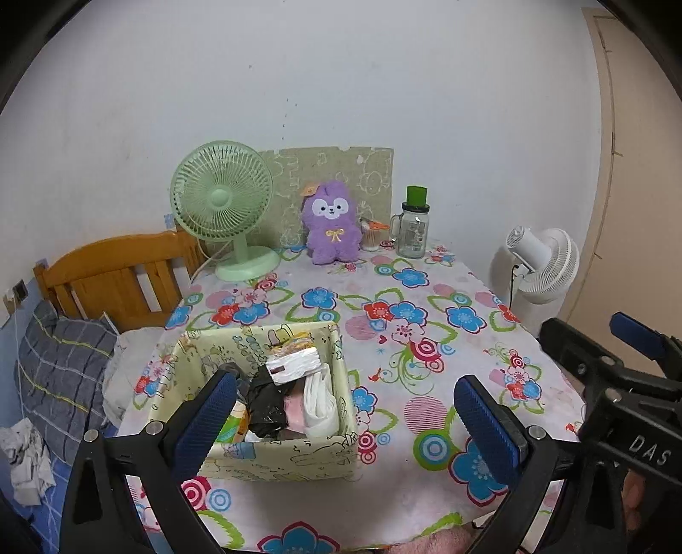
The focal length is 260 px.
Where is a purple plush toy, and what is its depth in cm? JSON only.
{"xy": [331, 228], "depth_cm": 62.0}
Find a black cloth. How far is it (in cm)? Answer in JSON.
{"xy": [267, 403], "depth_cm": 23.5}
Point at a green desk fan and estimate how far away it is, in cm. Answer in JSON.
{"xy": [222, 205], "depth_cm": 44.4}
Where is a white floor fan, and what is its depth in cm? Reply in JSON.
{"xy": [541, 264], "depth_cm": 68.8}
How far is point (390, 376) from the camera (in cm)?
35.7
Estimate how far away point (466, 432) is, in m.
0.268
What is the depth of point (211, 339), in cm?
28.7
